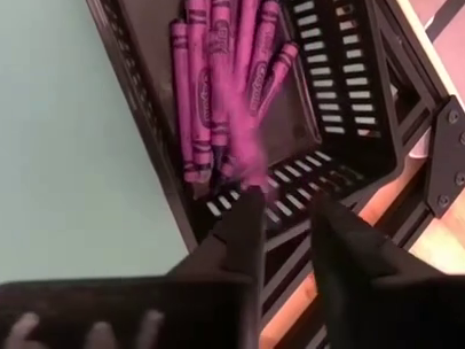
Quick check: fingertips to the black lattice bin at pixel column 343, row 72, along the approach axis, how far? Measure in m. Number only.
0.096
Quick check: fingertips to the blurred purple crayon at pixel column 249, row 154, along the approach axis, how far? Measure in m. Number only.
0.087
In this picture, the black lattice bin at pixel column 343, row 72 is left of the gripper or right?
right
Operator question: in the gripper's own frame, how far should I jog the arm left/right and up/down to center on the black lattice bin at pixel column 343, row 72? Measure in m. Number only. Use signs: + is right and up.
[0.034, 0.023]
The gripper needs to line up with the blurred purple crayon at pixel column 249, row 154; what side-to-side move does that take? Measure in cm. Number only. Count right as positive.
-1.4
